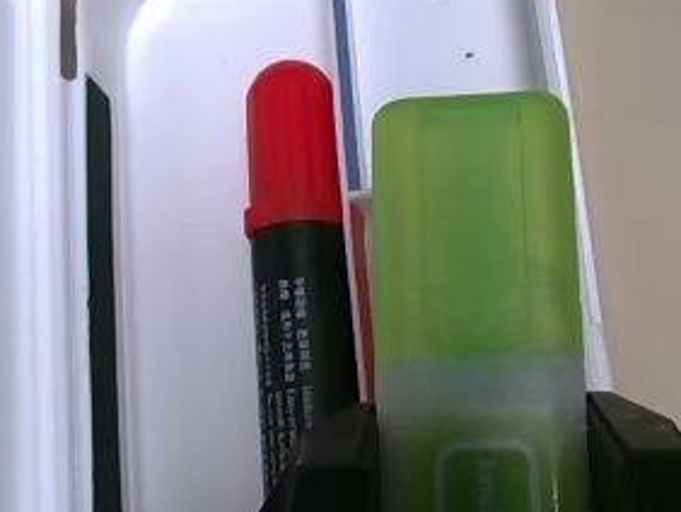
A grasp on the lid at pixel (472, 170) requires a jaw opening of about 2.4 cm.
The lid at pixel (472, 170) has a depth from the camera of 11.2 cm.
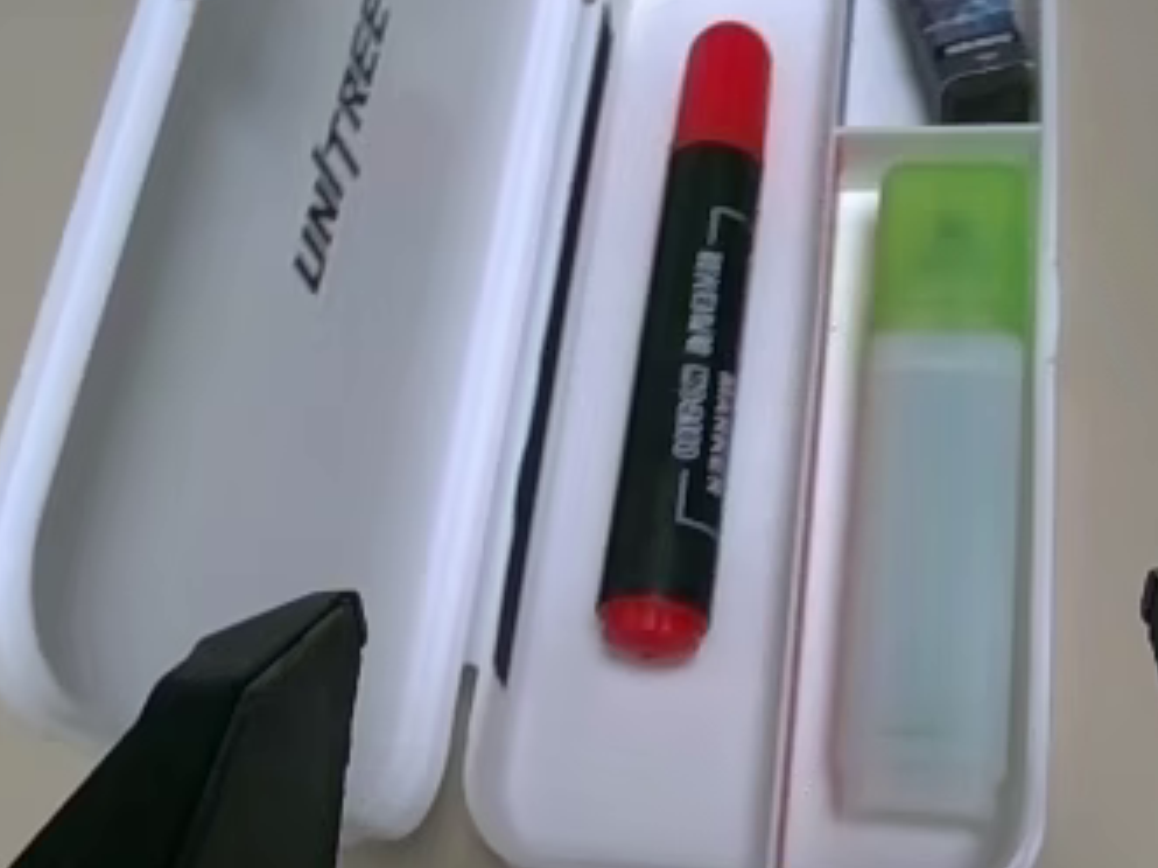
A grasp on the red marker at pixel (655, 607) requires a jaw opening of about 1.7 cm.
The lid at pixel (949, 222) has a depth from the camera of 23.5 cm.
